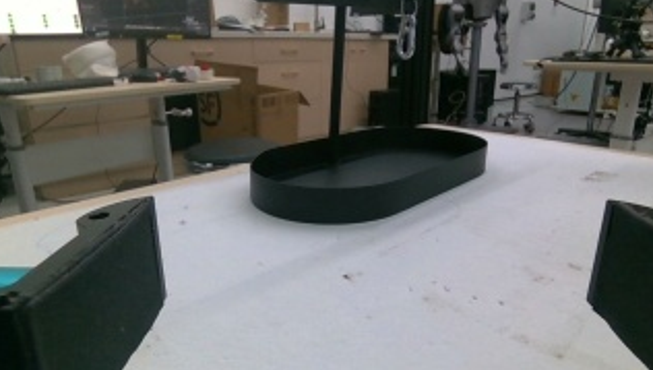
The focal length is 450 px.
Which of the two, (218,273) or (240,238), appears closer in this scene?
(218,273)

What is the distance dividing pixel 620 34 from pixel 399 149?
2.08 meters

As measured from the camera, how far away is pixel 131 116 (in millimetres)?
2100

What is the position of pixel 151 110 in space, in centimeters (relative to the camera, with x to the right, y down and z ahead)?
(-76.8, -32.7, 198.2)

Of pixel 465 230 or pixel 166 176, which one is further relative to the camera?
pixel 166 176

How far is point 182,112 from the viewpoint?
2418 mm

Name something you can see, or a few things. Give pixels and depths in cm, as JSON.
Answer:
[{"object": "tray", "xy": [366, 197], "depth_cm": 35.2}]

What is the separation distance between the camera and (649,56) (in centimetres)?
195.7

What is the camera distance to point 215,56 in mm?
2603

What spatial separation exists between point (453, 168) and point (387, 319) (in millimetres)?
232

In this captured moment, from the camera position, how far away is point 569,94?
3509 millimetres

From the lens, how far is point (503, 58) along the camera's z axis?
11.373 feet

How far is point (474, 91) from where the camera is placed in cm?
344.3

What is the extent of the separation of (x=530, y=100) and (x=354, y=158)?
12.198ft

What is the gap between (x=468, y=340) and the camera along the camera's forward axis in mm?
215

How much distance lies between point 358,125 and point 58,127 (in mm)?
1998

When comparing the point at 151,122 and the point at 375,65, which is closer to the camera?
the point at 151,122

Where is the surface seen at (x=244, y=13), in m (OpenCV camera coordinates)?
(-0.511, -1.075, 2.828)
